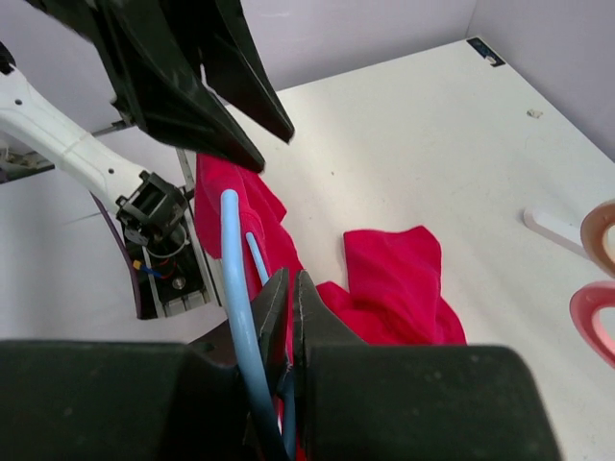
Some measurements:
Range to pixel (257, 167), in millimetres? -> 249 millimetres or so.
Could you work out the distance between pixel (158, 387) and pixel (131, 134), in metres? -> Around 0.818 metres.
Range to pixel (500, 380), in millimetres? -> Depth: 32 millimetres.
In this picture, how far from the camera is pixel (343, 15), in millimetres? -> Close to 755 millimetres.
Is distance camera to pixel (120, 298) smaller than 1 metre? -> Yes.
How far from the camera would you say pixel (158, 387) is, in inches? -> Somewhere near 1.2 inches.
